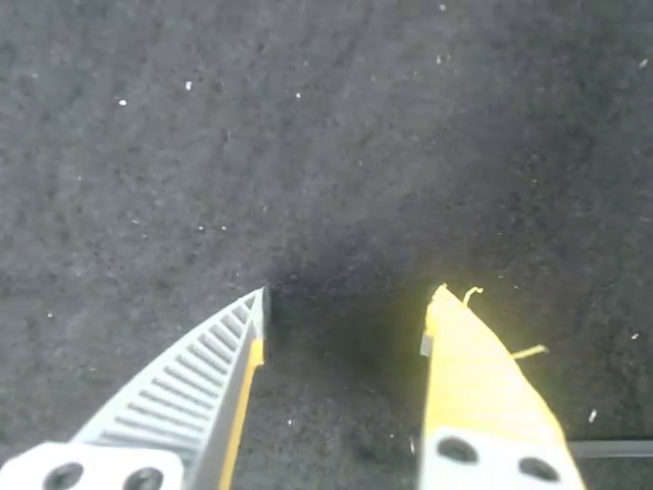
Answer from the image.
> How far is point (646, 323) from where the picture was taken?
13.4 cm.
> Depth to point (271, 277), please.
12.7 cm.
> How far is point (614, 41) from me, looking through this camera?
11.5 cm.
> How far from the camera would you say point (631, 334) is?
13.4 cm.
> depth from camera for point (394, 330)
13.2 cm.
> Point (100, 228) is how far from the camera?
12.2 cm.
